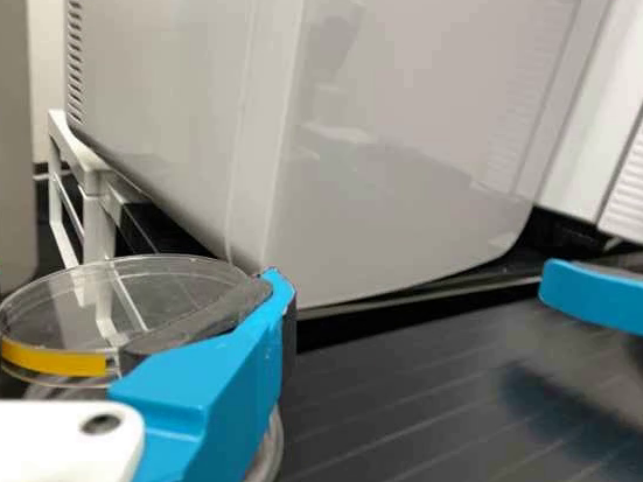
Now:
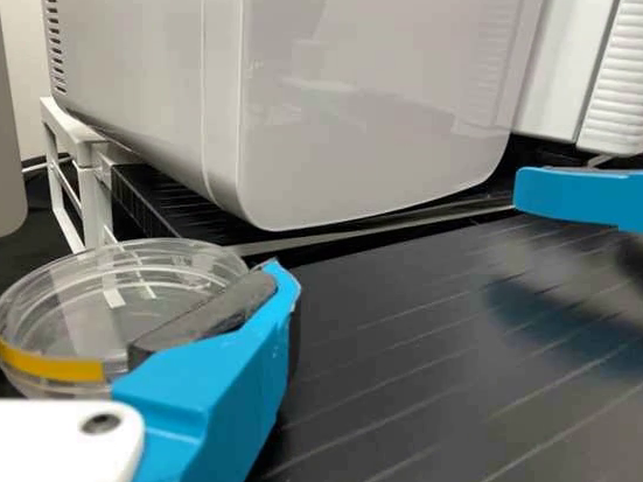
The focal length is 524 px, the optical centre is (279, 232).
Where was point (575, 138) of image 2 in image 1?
[597, 219]
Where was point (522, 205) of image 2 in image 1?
[548, 300]
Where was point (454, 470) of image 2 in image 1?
out of view
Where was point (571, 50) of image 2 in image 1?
[601, 132]
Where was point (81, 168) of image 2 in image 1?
[87, 196]
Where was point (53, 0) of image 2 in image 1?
[76, 27]
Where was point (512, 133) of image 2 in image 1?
[535, 206]
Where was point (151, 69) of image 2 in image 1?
[177, 123]
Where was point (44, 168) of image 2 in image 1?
[45, 180]
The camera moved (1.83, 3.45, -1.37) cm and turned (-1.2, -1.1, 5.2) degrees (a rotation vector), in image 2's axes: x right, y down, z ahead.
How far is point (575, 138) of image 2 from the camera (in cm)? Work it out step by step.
In image 1: (597, 219)
Lens distortion: small
With the camera's turn undone = (597, 219) rotated by (1.2, 1.1, -5.2) degrees = (608, 178)
Shift in y = 178 - 138 = 40 px
Pixels from centre = 178 - 232 = -54 px
Depth = (focal length * move down - pixels from centre * move ahead) / shift = (524 * 3.45 - (-54) * (-1.37)) / 40 = (1807.8 - 73.98) / 40 = 1733.82 / 40 = 43.3 cm
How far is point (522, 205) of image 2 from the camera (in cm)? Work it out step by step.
In image 1: (548, 300)
Lens distortion: small
With the camera's turn undone = (548, 300) rotated by (1.2, 1.1, -5.2) degrees = (565, 264)
Shift in y = 264 - 205 = 59 px
Pixels from centre = 264 - 232 = 32 px
Depth = (focal length * move down - pixels from centre * move ahead) / shift = (524 * 3.45 - 32 * (-1.37)) / 59 = (1807.8 - (-43.84)) / 59 = 1851.64 / 59 = 31.4 cm
